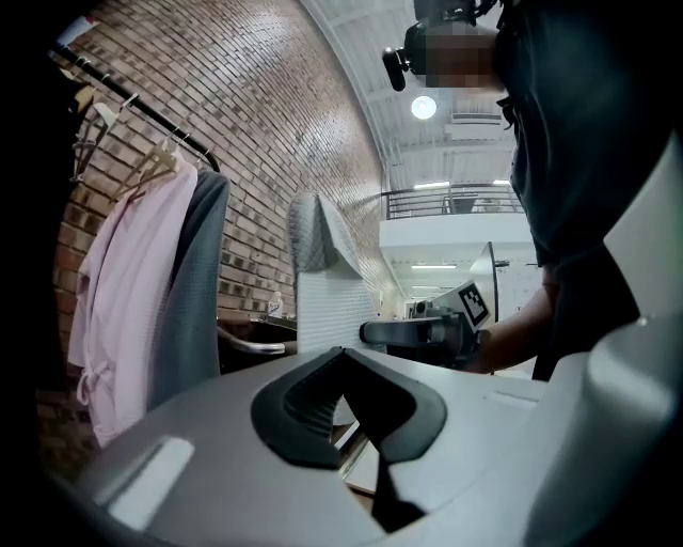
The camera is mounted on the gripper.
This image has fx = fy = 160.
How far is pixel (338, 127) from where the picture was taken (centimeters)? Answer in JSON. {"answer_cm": 163.0}
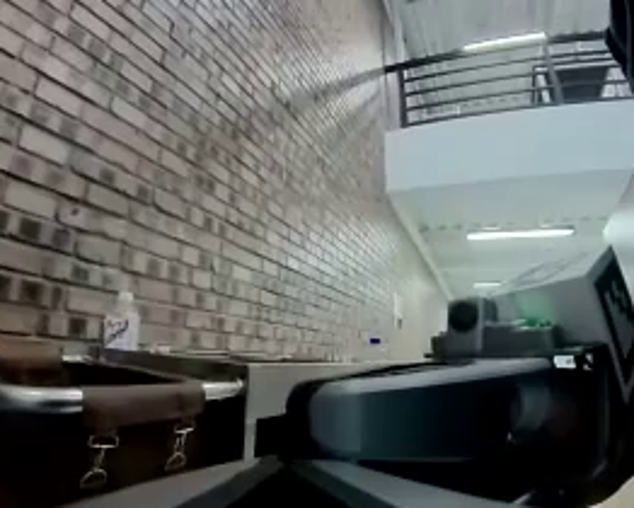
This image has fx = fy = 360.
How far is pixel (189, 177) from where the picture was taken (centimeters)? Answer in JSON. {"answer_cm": 104.3}
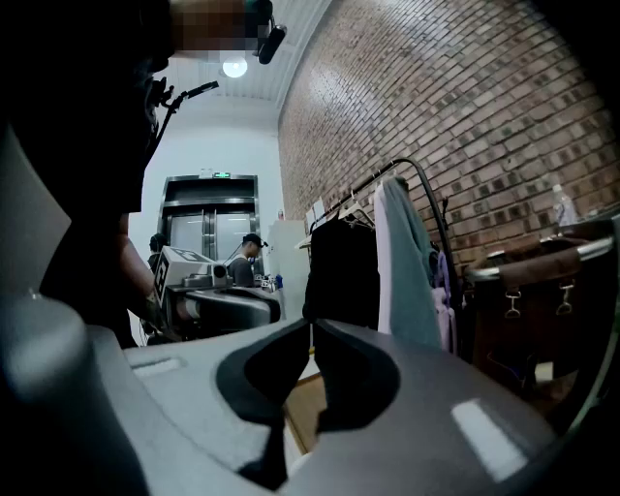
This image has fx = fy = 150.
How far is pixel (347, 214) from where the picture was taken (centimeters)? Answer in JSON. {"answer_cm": 71.1}
